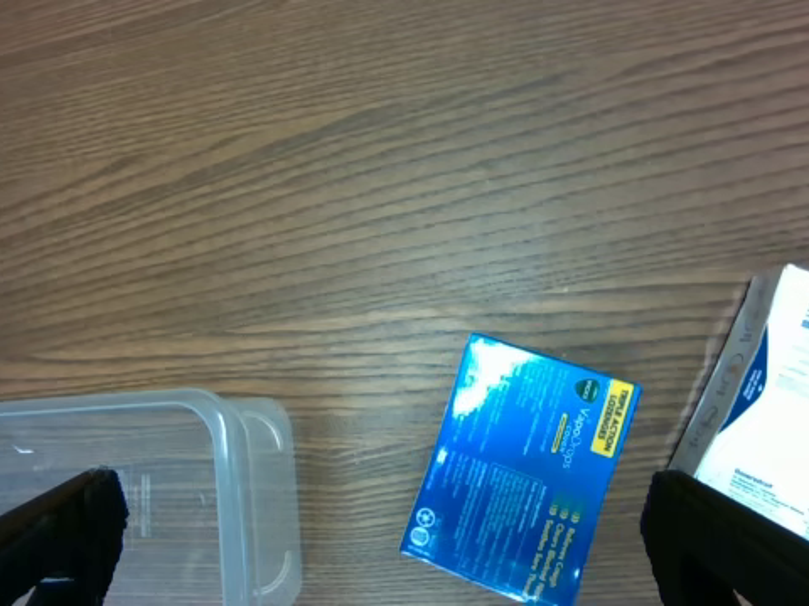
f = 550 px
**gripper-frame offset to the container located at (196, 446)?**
Left by 10.6 centimetres, down by 13.9 centimetres, forward by 18.2 centimetres

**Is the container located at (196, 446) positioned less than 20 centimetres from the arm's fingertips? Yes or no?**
No

